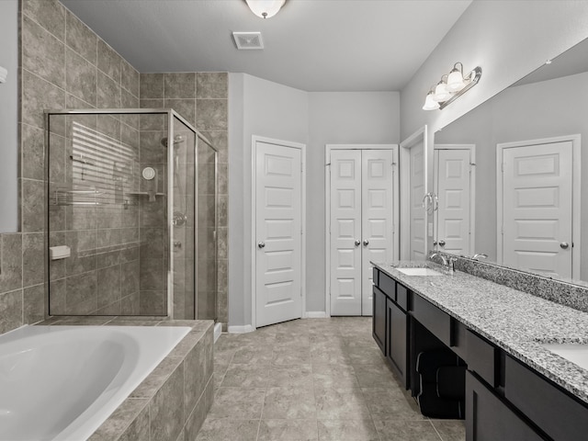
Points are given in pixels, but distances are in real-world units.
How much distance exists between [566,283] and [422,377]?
3.04 ft

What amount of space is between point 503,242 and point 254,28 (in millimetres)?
2390

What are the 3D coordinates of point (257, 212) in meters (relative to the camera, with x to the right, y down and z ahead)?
(-0.40, -0.09, 3.26)

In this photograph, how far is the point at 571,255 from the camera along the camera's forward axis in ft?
4.39

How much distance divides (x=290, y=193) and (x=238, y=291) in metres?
1.26

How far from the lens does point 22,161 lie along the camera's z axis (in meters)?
1.80

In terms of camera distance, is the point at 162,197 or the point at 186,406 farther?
the point at 162,197

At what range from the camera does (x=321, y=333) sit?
3135mm

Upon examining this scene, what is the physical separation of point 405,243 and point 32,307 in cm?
338

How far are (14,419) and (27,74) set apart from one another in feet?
6.20

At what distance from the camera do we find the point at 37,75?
6.22 feet

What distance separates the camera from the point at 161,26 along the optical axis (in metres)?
2.40

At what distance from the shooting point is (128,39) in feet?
8.46

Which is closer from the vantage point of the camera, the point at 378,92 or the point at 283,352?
the point at 283,352

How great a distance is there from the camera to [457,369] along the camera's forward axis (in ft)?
5.74

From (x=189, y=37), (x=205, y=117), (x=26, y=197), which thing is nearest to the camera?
(x=26, y=197)

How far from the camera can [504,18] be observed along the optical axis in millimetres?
1798

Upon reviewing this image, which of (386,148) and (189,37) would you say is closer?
(189,37)

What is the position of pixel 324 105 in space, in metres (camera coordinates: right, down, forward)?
(0.38, -1.41, 3.62)

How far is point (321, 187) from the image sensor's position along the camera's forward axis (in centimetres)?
362

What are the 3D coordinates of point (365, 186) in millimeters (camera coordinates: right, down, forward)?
(863, -417, 3598)

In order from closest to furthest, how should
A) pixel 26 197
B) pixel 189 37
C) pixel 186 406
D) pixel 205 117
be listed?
pixel 186 406, pixel 26 197, pixel 189 37, pixel 205 117

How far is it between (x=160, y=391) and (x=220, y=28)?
101 inches
